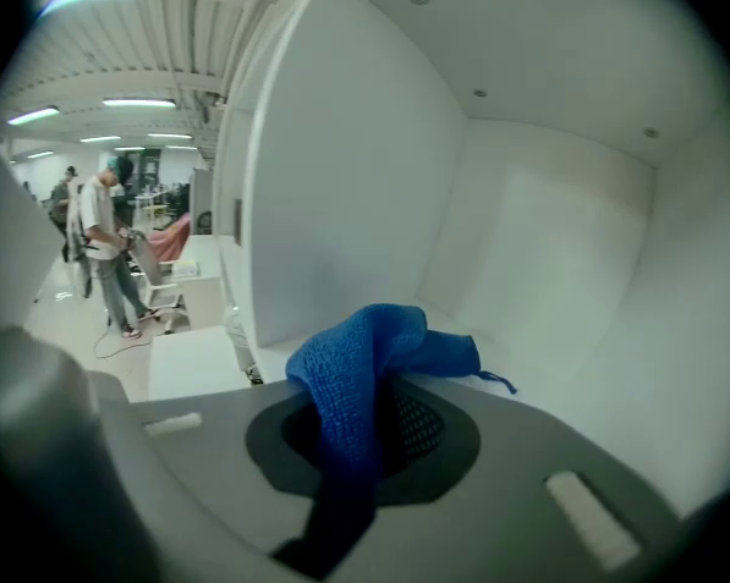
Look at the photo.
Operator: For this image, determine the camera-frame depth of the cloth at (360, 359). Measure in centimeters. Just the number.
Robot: 8.4
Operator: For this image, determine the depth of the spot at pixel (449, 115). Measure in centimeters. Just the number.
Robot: 15.2
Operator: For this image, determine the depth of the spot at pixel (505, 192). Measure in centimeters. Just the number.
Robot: 17.6
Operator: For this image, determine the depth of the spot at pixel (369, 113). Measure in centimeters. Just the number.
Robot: 10.3
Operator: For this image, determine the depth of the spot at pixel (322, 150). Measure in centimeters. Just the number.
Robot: 10.1
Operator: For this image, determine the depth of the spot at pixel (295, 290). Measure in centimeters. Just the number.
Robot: 14.1
